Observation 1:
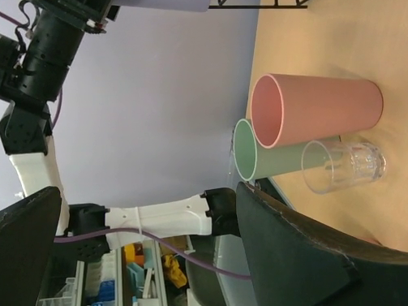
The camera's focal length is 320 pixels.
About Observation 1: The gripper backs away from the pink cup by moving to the left.
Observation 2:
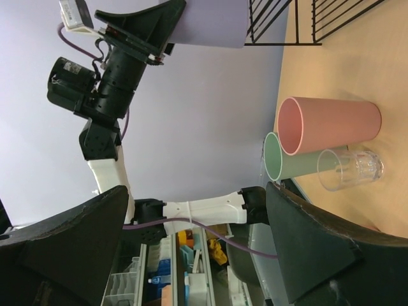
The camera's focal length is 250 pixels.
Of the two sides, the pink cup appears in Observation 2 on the right.
